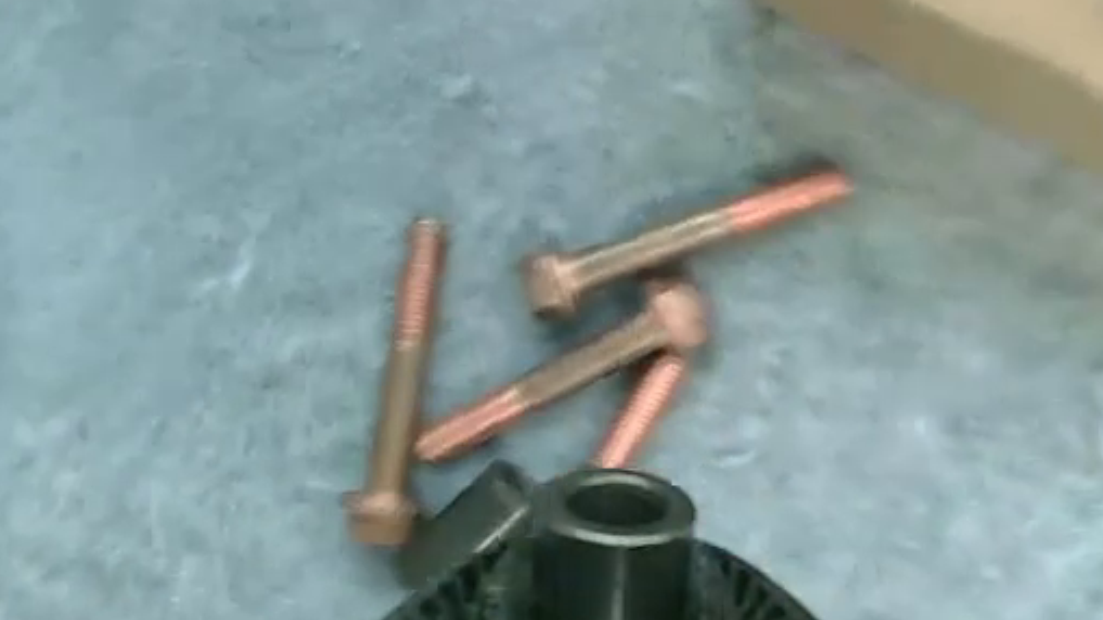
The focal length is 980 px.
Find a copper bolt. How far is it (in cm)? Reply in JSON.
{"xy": [558, 278], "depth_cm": 21.3}
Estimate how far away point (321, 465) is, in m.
0.236
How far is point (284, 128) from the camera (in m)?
0.232
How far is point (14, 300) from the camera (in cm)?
24.4
